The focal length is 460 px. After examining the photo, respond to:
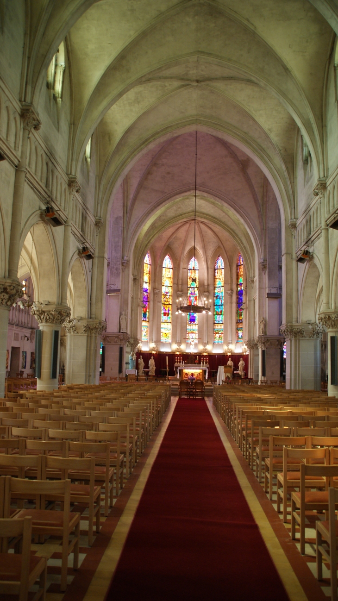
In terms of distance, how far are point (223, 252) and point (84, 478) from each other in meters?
45.3

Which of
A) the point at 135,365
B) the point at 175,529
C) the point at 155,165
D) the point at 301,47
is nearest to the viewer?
the point at 175,529

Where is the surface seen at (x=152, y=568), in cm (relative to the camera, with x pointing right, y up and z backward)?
(-15, -233, -397)

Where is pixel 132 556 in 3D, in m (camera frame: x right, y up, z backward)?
(-0.34, -2.35, -4.20)

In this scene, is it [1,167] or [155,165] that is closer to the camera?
[1,167]

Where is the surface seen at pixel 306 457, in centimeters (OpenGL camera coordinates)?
(144, -165, -480)

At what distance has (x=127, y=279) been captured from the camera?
119 ft

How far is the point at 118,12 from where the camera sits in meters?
18.4

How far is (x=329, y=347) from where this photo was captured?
18.0 m

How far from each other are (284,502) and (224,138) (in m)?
26.7

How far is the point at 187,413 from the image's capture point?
17.7m

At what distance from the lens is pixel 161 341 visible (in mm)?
49094

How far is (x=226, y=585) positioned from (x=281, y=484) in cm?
250

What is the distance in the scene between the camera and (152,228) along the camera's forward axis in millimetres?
42750

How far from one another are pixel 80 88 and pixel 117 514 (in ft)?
62.8

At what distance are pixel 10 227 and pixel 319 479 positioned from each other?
11351 mm

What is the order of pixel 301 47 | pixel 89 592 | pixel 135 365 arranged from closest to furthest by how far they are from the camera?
pixel 89 592 < pixel 301 47 < pixel 135 365

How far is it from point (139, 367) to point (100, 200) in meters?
21.0

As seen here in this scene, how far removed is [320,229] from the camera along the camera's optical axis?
19703 mm

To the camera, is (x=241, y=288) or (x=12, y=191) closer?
(x=12, y=191)

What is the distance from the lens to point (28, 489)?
11.0 ft

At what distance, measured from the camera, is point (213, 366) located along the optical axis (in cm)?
4816

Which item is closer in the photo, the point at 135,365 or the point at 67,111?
the point at 67,111
